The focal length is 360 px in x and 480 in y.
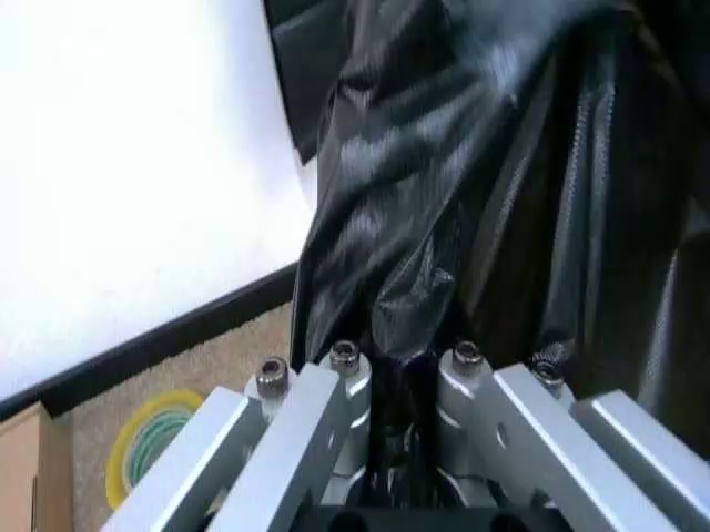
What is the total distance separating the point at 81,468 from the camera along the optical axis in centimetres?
45.4

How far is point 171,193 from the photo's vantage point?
1.366 ft

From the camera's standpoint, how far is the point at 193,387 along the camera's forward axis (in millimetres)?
504

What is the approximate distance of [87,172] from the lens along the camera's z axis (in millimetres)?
367

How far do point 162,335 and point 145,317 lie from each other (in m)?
0.031

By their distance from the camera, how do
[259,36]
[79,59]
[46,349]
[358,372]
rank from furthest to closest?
[46,349]
[259,36]
[79,59]
[358,372]

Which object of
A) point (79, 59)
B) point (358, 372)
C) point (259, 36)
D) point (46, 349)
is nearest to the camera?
point (358, 372)

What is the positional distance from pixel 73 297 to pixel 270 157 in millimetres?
266

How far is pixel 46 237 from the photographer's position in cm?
38.1

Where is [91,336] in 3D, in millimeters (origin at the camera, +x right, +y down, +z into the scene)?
(-339, 67, 462)

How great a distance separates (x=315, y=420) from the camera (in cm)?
7.3

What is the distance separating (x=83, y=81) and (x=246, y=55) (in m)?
0.151

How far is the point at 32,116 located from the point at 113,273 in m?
0.152

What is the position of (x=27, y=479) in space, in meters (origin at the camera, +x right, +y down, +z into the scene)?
(-0.367, 0.179, 0.402)

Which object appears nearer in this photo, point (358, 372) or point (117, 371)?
point (358, 372)

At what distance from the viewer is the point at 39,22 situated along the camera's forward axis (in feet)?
0.981

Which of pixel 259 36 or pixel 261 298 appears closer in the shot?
pixel 259 36

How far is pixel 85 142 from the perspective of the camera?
354 millimetres

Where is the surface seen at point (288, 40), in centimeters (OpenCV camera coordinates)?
(-6.2, -16.6, 34.8)

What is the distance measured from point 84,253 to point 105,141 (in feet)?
0.361

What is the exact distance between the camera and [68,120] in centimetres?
33.9
